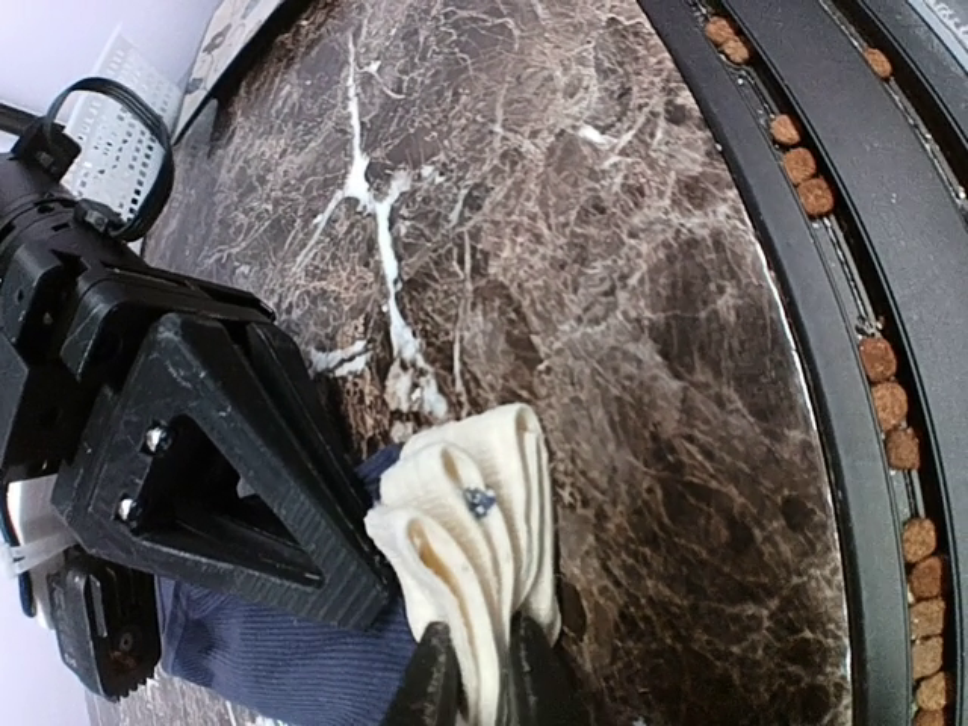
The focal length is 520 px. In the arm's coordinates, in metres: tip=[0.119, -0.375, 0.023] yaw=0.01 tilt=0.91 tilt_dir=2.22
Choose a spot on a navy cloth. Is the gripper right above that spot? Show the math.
Navy cloth: at (297, 672)
Where the gripper would land: (526, 625)
Offset right in the picture ≈ -0.070 m
Offset up in the picture ≈ -0.024 m
Picture right, in the arm's axes = (cos(yaw), sin(yaw)) = (cos(0.01), sin(0.01)) = (1.000, 0.010)
Picture up, in the arm's axes = (-sin(yaw), cos(yaw)) = (-0.010, 1.000)
Move = offset right * picture right + offset up * picture up = -0.070 * (1.000, 0.010) + (-0.024) * (-0.010, 1.000) = (-0.070, -0.025) m
Goal = tip + move = (0.119, -0.375) + (-0.070, -0.025) = (0.049, -0.400) m
Length of the move = sqrt((-0.070)^2 + (-0.025)^2) = 0.074 m
Lined up (within 0.02 m)? 0.074 >= 0.02, so no
